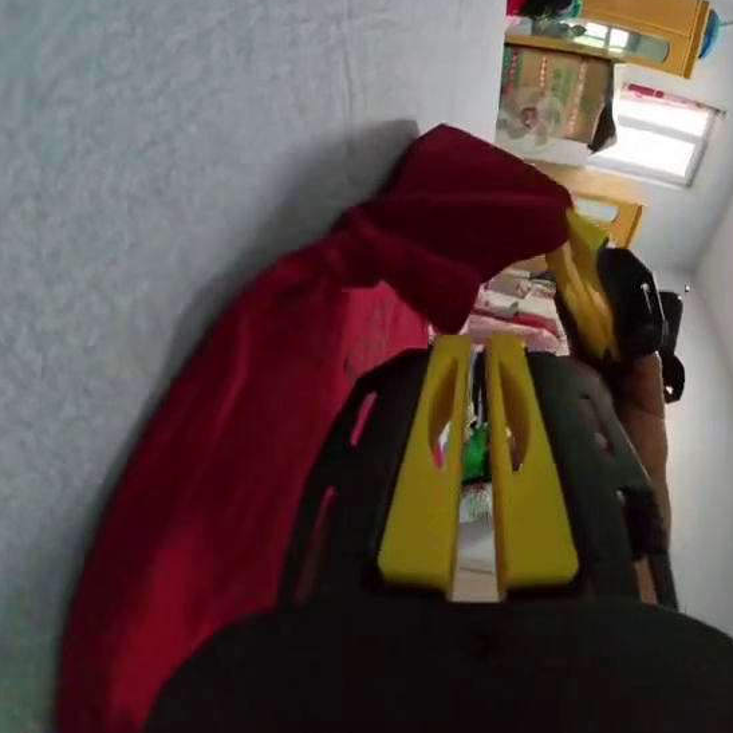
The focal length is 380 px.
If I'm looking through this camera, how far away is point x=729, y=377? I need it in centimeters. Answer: 217.0 centimeters
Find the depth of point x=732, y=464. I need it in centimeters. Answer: 179.9 centimeters
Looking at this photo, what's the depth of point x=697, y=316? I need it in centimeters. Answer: 258.6 centimeters
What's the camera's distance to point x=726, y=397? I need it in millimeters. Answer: 2086 millimeters
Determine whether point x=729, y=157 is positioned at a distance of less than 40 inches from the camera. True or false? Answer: false
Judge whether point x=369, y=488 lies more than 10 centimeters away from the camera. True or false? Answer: false
